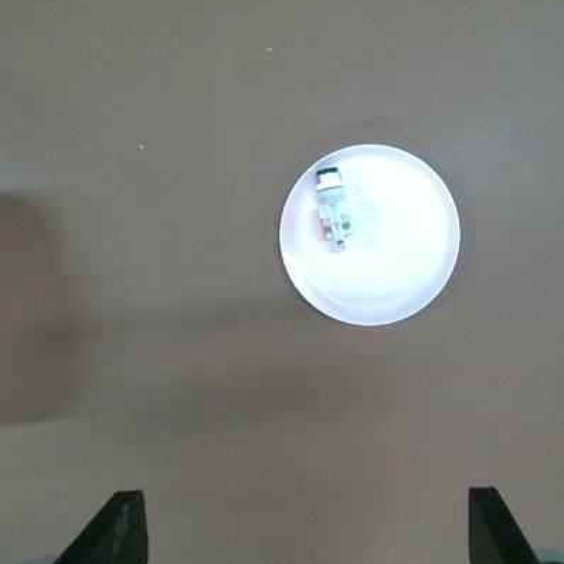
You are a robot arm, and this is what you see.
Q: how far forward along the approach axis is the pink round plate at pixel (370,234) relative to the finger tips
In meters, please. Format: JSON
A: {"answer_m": 0.423}
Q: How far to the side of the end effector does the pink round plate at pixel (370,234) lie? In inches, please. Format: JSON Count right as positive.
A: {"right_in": 1.7}
